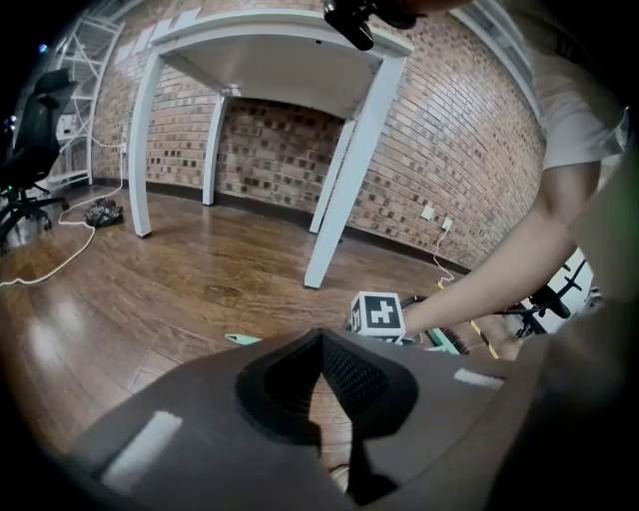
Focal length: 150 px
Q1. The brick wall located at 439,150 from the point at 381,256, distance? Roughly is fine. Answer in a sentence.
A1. The point at 381,256 lies at a distance from the brick wall located at 439,150 of about 876mm.

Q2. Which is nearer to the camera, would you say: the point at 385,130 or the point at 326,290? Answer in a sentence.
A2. In this photo, of the point at 385,130 and the point at 326,290, the one closer to the camera is the point at 326,290.

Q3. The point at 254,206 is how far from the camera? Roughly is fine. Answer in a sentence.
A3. The picture puts the point at 254,206 at a depth of 910mm.

